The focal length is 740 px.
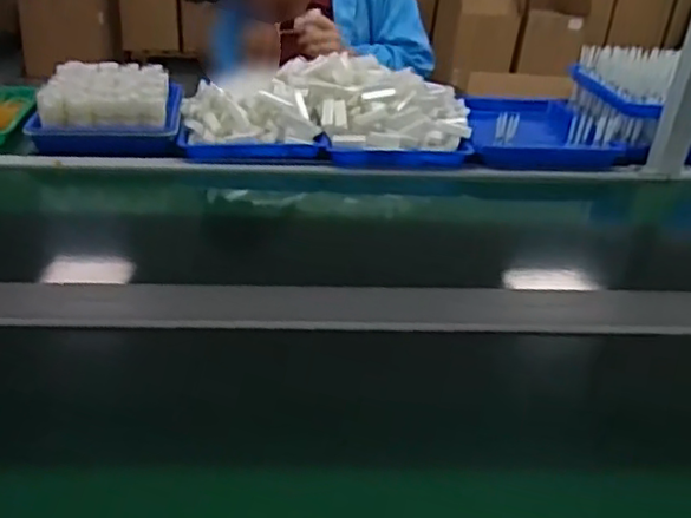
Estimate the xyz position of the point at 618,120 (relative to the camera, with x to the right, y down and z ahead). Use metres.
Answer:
(0.452, -0.227, 1.365)

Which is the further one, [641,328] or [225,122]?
[225,122]

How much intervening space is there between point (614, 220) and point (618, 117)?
174mm

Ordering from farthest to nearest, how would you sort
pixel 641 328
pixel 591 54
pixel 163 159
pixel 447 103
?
pixel 591 54 → pixel 447 103 → pixel 163 159 → pixel 641 328

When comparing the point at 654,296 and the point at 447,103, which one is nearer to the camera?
the point at 654,296

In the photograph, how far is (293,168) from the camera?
1.227m

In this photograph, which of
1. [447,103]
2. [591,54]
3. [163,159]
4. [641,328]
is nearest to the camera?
[641,328]

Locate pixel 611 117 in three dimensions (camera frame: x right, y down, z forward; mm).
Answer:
(449, -238, 1391)

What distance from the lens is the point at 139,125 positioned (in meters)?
1.205

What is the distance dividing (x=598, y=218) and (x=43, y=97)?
0.952 m

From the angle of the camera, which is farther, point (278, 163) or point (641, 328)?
point (278, 163)

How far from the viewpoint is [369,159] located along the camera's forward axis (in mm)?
1245

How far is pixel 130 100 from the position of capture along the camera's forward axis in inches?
46.88

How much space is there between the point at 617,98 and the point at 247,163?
0.652 m

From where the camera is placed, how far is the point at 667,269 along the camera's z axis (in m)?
1.432

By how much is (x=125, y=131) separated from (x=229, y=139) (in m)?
0.172

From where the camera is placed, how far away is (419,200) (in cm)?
137.8

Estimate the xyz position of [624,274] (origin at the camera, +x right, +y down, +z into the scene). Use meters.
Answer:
(0.493, 0.033, 1.422)

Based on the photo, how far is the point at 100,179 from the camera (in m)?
1.195

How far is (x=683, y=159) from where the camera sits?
1.269m

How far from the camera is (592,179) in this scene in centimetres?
129.3

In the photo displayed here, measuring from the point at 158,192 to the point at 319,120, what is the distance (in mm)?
291

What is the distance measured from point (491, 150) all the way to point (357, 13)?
538 millimetres
